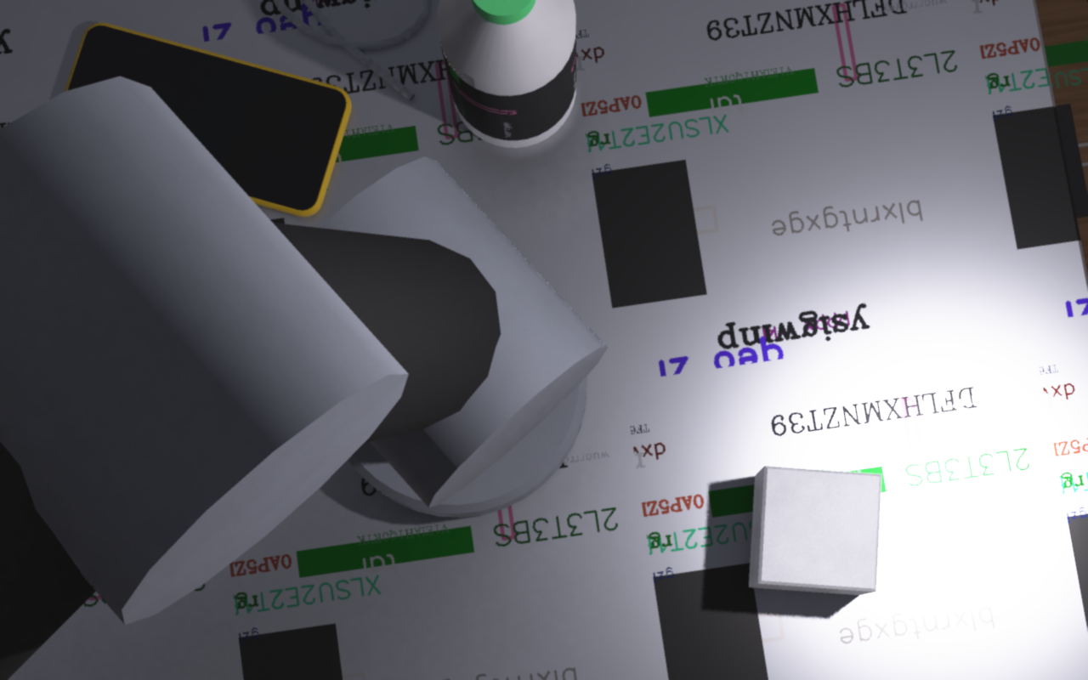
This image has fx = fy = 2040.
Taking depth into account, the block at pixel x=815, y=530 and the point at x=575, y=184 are 0.22 m apart.
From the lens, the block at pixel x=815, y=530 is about 0.97 m away.
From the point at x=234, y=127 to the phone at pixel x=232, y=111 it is 0.01 m.
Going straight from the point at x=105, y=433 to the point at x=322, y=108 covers 0.57 m.
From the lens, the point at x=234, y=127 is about 1.06 m away.
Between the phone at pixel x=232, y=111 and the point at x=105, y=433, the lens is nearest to the point at x=105, y=433.
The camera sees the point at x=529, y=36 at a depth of 0.93 m.
